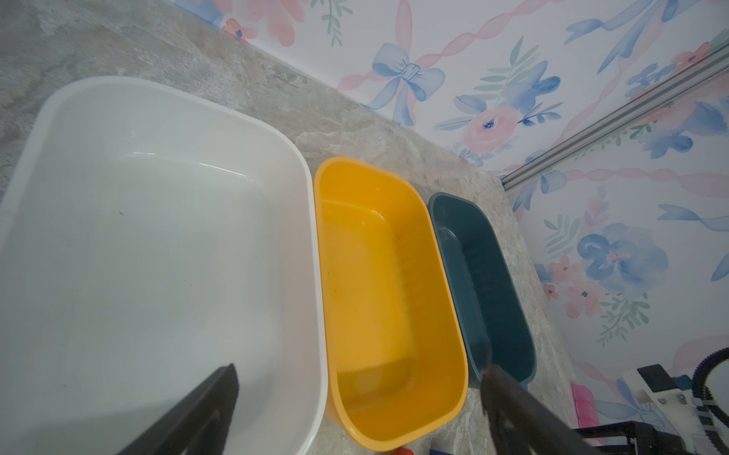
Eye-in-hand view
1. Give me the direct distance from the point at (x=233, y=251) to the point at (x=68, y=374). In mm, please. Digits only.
118
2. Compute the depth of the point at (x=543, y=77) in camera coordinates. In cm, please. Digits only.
49.6
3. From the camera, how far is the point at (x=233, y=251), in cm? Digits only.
23.1
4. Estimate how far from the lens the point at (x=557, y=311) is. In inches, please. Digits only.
26.0
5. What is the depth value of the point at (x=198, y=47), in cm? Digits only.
29.7
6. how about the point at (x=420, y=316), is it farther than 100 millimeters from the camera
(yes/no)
yes
